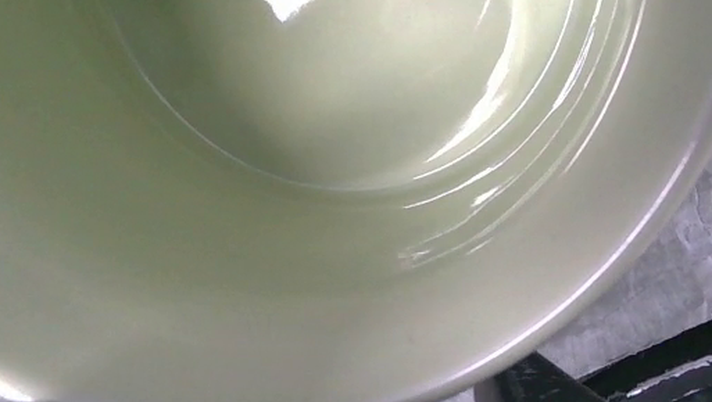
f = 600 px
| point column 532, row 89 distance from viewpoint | 12.3 cm. |
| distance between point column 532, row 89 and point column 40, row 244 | 9.1 cm. |
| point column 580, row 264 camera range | 5.9 cm. |
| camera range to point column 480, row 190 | 12.4 cm. |
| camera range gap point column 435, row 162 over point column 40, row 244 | 5.4 cm. |
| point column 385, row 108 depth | 13.1 cm. |
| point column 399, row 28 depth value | 12.6 cm. |
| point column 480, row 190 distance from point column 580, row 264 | 6.6 cm. |
